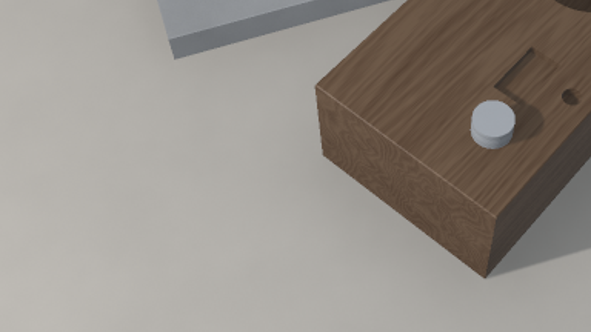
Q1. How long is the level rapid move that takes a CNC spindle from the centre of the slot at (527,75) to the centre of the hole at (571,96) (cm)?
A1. 2.0 centimetres

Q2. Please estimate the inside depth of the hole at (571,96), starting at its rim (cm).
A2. 0.5 centimetres

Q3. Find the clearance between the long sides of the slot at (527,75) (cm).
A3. 1.4 centimetres

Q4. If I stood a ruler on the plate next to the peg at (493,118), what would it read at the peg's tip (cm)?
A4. 0.9 centimetres

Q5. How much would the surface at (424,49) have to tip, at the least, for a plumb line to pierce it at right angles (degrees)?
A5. 0°

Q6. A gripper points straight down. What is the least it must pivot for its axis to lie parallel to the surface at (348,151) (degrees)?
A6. 0°

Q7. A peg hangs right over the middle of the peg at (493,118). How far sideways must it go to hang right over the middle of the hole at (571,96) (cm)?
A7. 3.6 centimetres

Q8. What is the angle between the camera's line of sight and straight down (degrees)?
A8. 30°

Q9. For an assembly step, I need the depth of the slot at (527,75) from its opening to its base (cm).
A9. 0.4 centimetres

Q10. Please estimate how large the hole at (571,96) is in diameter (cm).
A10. 0.8 centimetres

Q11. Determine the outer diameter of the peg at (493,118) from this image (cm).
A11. 1.6 centimetres

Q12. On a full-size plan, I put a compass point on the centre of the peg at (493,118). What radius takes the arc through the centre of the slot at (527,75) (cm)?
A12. 3.0 centimetres

